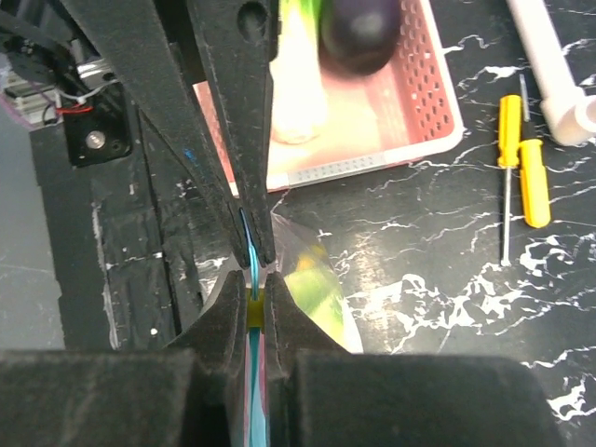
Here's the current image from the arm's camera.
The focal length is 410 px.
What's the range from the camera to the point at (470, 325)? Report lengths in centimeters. Seen from the camera, the point at (470, 325) lies at a depth of 39.2 centimeters.
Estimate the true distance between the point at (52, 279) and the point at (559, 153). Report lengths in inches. The vector from the point at (52, 279) to the point at (559, 153) has a length of 20.7 inches.
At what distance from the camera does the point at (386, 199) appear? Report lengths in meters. The distance between the lens and the point at (386, 199) is 0.408 meters.
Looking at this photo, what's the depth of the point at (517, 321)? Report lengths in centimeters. The point at (517, 321) sits 39.2 centimeters from the camera.
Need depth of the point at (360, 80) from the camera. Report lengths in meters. The point at (360, 80) is at a depth of 0.419 meters.
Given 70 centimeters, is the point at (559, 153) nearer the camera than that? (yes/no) Yes
